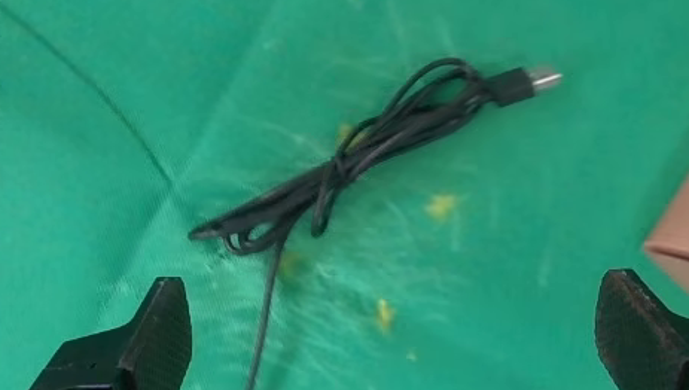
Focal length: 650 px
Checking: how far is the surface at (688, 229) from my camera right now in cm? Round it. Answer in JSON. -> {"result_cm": 33}
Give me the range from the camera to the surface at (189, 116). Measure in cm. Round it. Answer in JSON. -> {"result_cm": 27}
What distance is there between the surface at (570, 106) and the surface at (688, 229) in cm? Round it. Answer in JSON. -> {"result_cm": 9}
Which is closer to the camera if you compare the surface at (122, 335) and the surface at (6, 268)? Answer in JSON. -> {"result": "surface at (122, 335)"}
